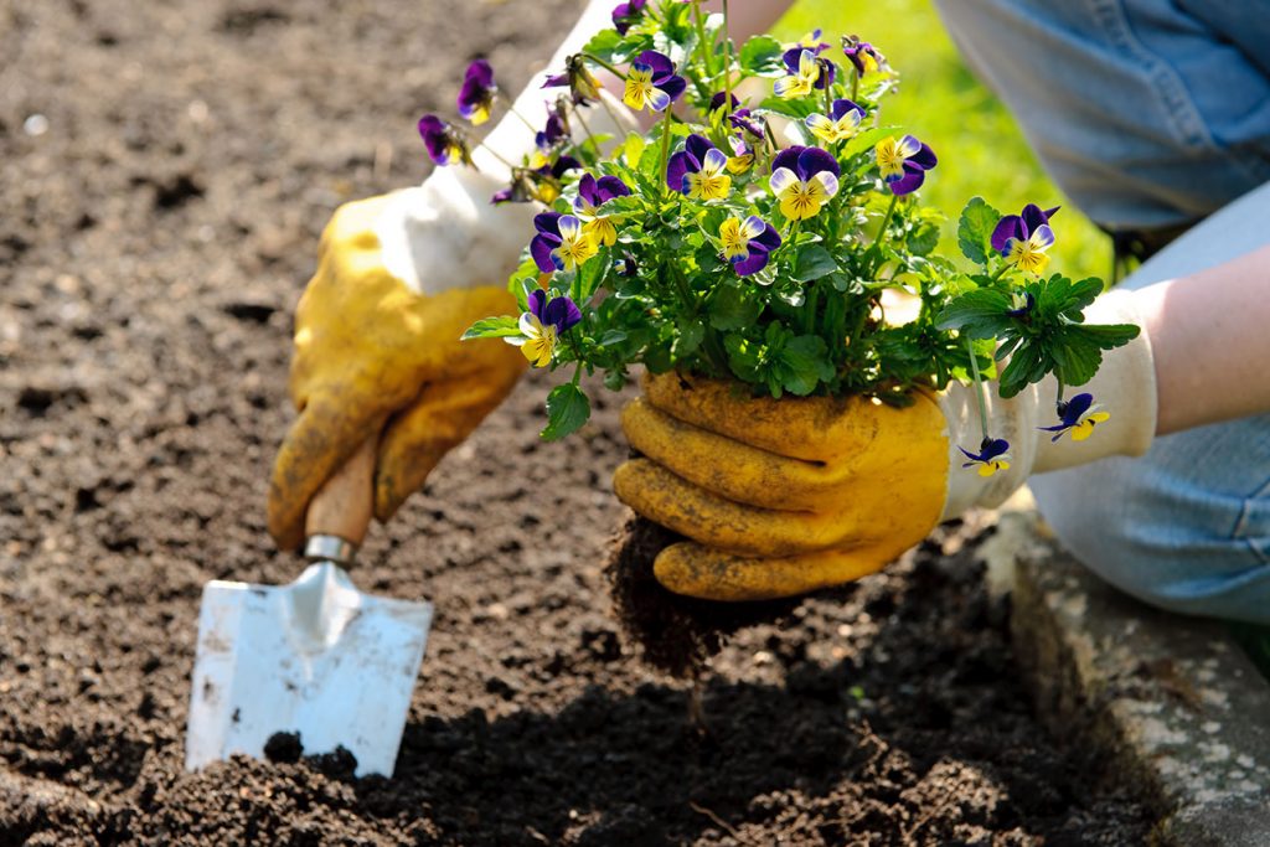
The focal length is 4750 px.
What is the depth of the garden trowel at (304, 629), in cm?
178.4
